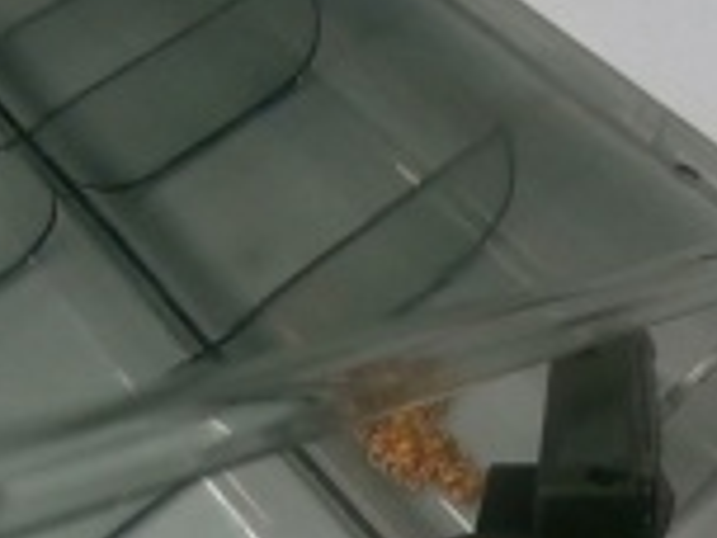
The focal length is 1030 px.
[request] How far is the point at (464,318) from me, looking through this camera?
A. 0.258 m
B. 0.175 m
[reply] B
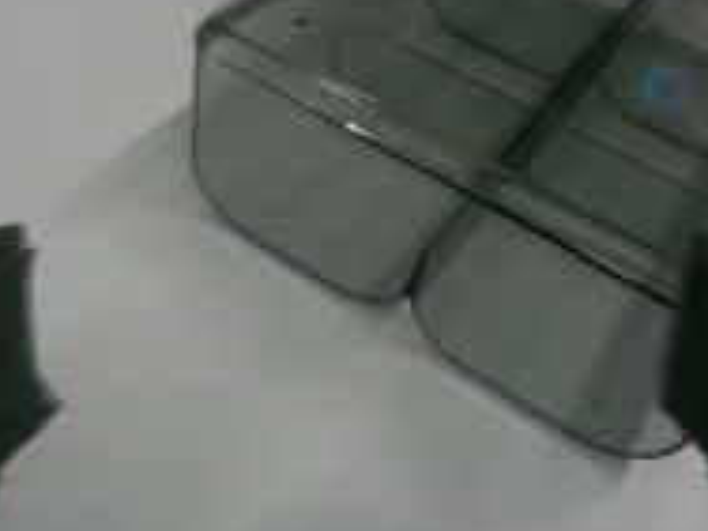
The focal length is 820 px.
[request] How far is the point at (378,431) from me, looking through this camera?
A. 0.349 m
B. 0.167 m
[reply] B
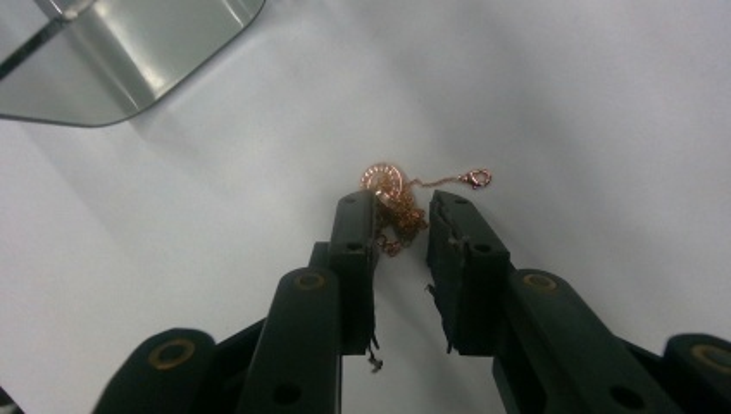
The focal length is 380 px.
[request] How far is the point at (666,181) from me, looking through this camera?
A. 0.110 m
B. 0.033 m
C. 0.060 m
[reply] A
